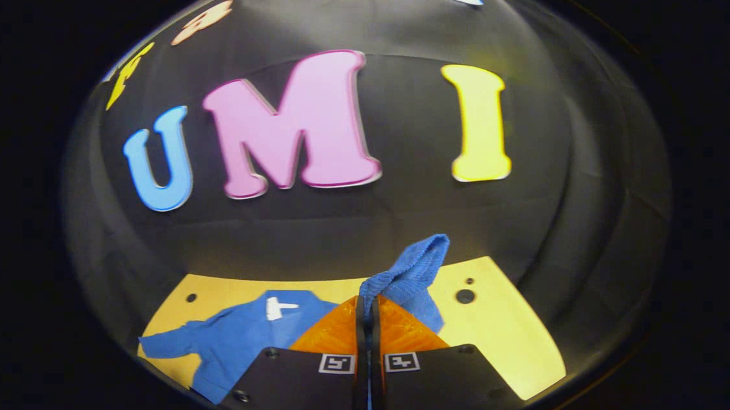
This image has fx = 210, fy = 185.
The camera sees point column 515, row 306 at a depth of three hundred forty millimetres.
Measured from the camera, point column 508, row 284 is four hundred nineteen millimetres away.
The photo places point column 457, row 66 at a depth of three hundred eight millimetres.
